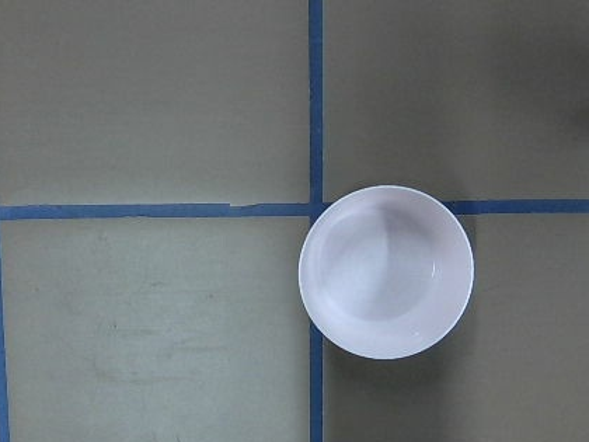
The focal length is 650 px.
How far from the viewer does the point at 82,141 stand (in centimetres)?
47.4

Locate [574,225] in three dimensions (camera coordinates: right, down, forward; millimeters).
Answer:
(207, 3, 483)

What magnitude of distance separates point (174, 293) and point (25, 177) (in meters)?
0.137

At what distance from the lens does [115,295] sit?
48.2 cm

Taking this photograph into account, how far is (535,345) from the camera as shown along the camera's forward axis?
0.489 m

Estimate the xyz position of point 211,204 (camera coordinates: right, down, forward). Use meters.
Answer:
(-0.061, -0.012, 0.478)

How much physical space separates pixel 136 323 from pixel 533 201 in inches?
12.13

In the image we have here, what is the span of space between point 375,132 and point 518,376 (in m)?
0.214

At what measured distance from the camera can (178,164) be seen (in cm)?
47.6

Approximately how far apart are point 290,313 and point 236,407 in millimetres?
84

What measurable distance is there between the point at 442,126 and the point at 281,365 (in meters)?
0.213

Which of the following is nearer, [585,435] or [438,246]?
[438,246]

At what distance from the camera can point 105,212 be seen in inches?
18.79

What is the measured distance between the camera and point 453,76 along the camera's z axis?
18.68 inches

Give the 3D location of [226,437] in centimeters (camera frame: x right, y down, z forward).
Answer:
(-5.2, 16.5, 49.1)

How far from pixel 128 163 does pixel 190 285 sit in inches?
3.94

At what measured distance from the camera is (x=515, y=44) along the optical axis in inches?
18.64

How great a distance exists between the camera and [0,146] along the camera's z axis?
18.63 inches

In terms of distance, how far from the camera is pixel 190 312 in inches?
19.05
